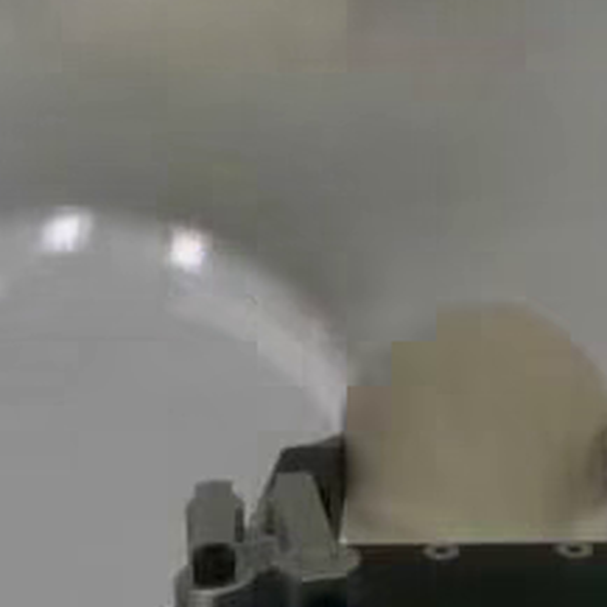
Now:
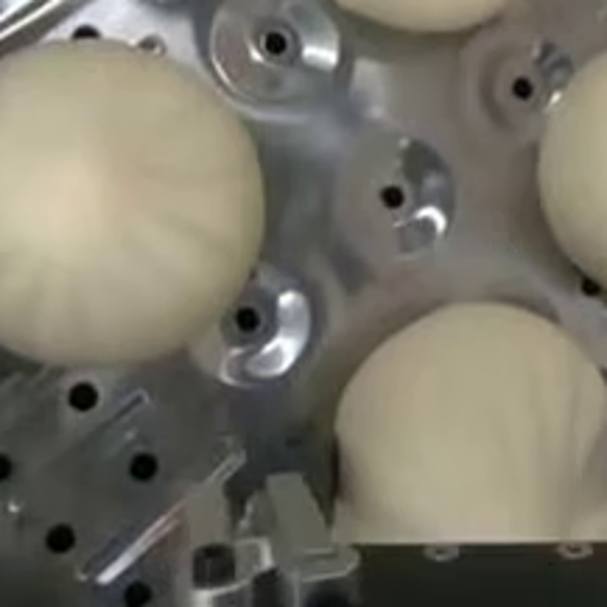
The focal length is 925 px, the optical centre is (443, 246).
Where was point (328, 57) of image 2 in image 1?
out of view
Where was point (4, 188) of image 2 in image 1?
out of view
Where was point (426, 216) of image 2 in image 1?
out of view
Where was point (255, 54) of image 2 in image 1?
out of view
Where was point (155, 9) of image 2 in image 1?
out of view
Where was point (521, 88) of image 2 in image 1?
out of view
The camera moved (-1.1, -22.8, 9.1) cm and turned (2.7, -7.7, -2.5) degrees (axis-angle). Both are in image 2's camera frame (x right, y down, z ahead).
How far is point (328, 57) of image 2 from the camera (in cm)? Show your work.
Match in image 1: out of view, so can't triangulate
Depth by eye: about 25.2 cm
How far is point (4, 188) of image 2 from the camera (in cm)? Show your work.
Match in image 1: out of view, so can't triangulate
Depth by eye: about 18.7 cm
